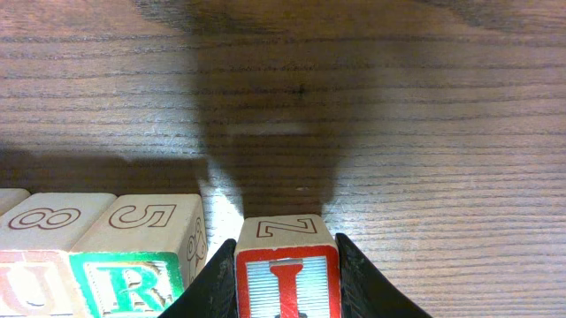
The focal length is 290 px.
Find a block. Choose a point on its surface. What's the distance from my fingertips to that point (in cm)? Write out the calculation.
Where the fingertips would meet: at (279, 263), depth: about 9.5 cm
Block: at (286, 254), depth: about 8.1 cm
Ahead = object depth - fingertip depth = 8.1 - 9.5 = -1.4 cm
Right of the fingertips: about 0.2 cm
Down from the fingertips: about -0.7 cm
Distance = sqrt(ahead^2 + right^2 + down^2) = sqrt((-1.4)^2 + 0.2^2 + (-0.7)^2) = 1.6 cm
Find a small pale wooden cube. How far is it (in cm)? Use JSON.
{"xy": [46, 223], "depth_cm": 8.6}
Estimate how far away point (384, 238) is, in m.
0.117
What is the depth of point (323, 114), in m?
0.095
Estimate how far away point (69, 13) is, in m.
0.081
